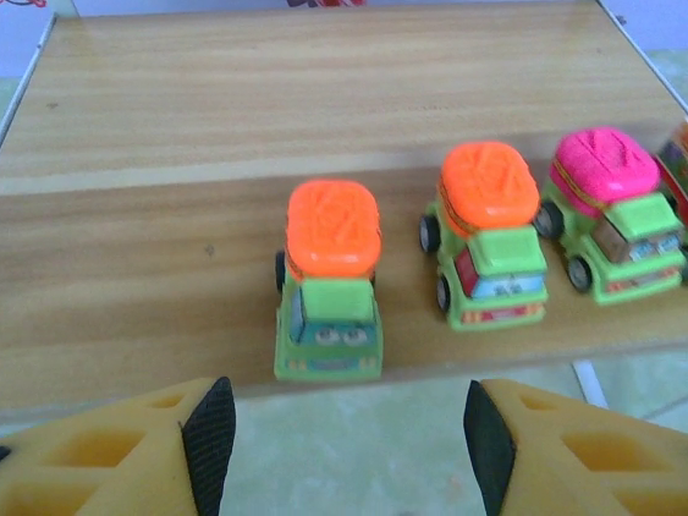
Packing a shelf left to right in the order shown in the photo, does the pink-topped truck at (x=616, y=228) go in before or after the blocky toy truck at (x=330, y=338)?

after

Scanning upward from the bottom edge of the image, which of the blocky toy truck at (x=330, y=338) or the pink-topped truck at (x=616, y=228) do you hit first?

the blocky toy truck

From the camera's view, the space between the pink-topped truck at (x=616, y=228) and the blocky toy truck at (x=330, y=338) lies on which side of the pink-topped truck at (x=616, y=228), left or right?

left

